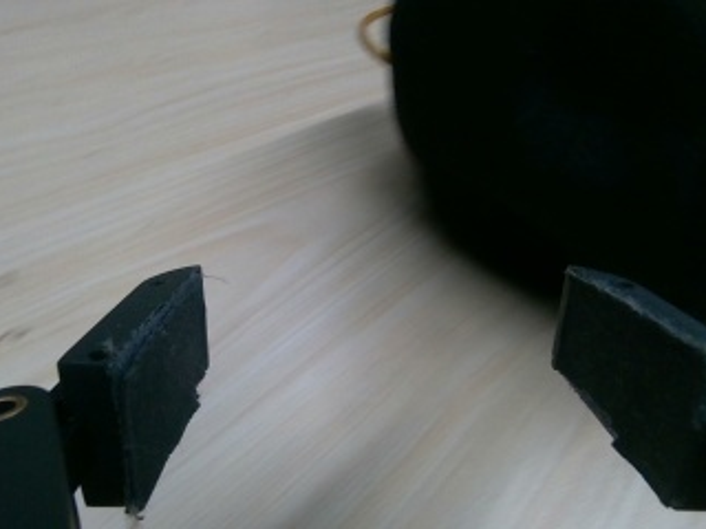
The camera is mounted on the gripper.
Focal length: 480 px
Estimate depth: the spot at (274, 65). A rough figure will do. Say it as you would aloud. thirty-three centimetres
How far away from the viewer does the cap near (625, 144) sit? A rough figure will do. Say it as you would aloud. sixteen centimetres
How far is it from the cap near (625, 144) over to the spot at (561, 426)? A rough figure will do. Say it as you would aloud. ten centimetres
